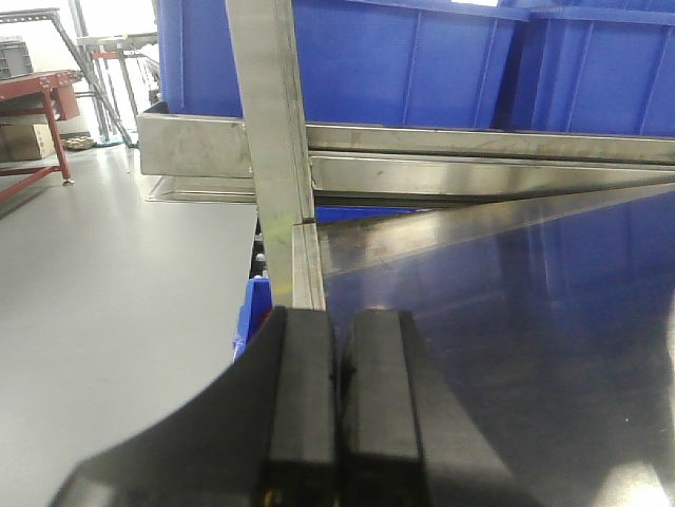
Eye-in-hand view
> What's the depth of the steel upright post @ <275, 138> in this frame?
About 545 mm.
> What's farther from the viewpoint: the point at <46, 454> or the point at <324, 115>?
The point at <46, 454>.
> Which has the lower depth value, the point at <35, 440> or the point at <58, 220>?
The point at <35, 440>.
> Guess how far the point at <474, 154> is from the lens.
About 624 mm.
